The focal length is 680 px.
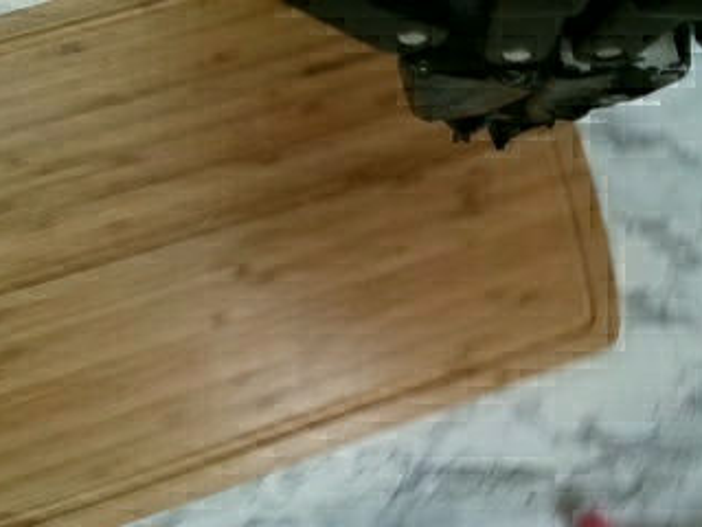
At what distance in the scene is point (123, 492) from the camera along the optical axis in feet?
1.225

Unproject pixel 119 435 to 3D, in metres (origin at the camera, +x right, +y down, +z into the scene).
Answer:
(-0.127, 0.094, 0.375)

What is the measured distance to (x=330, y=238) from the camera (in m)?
0.397

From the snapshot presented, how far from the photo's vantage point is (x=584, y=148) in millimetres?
438

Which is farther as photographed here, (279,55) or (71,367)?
(279,55)

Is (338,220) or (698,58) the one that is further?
(698,58)

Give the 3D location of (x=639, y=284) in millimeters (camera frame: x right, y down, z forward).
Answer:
(183, 13, 428)

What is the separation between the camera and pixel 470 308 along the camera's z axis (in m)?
0.398

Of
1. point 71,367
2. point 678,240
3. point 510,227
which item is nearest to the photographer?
point 71,367

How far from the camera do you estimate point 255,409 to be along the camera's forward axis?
382mm

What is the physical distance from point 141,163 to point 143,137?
16mm

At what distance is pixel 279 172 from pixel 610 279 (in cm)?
21.0

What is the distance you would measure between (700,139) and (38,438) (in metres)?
0.446

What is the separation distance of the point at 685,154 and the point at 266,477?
33.6 cm

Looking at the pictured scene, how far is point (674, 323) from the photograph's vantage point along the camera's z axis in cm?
42.7

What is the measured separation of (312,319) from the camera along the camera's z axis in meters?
0.390

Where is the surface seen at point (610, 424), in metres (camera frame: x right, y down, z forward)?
(0.159, 0.098, 0.413)

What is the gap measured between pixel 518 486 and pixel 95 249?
281 mm

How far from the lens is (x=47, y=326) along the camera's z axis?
37.8 cm

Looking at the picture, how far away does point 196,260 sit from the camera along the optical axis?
38.9cm

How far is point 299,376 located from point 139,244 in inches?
4.64

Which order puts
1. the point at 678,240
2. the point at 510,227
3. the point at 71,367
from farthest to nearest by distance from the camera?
1. the point at 678,240
2. the point at 510,227
3. the point at 71,367

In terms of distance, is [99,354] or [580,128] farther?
[580,128]
